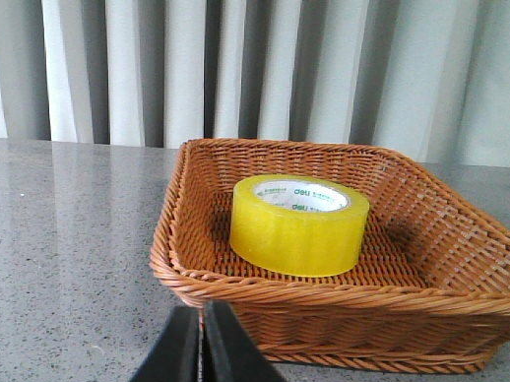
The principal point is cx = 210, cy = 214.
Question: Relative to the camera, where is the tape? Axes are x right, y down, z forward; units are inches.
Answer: (2.6, 0.3, 14.0)

